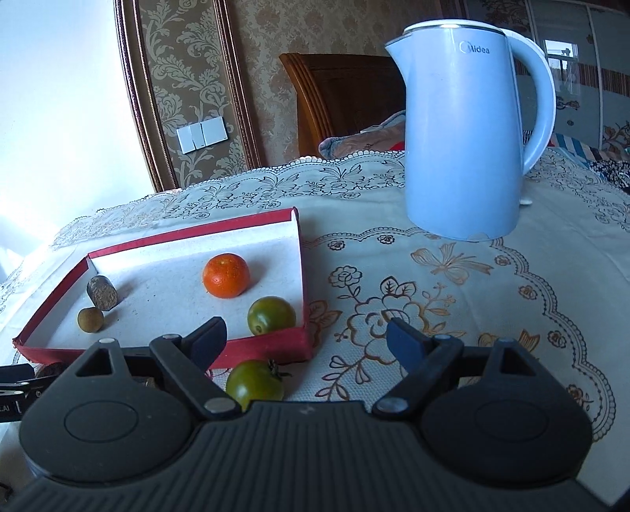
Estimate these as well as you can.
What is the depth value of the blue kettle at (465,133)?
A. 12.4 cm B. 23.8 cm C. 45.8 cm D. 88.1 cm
B
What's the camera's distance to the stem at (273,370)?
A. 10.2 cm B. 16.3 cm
B
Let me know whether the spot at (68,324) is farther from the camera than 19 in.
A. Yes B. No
B
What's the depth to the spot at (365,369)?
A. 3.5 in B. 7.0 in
B
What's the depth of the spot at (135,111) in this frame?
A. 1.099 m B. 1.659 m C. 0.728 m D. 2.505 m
C
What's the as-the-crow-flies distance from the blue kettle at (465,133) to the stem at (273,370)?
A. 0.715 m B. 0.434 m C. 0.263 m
C
